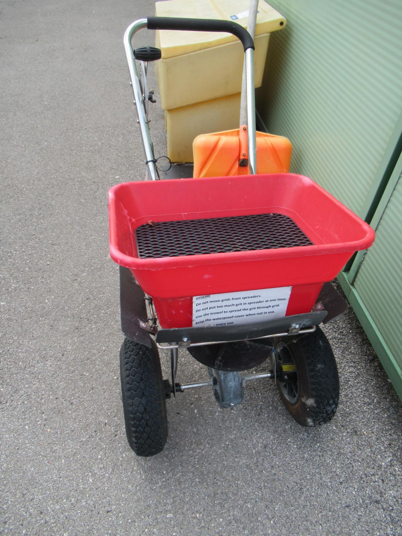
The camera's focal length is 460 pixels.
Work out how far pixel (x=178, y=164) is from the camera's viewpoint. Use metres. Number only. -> 2.42
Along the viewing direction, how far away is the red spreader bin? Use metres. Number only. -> 1.13
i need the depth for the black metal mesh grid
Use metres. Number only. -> 1.13
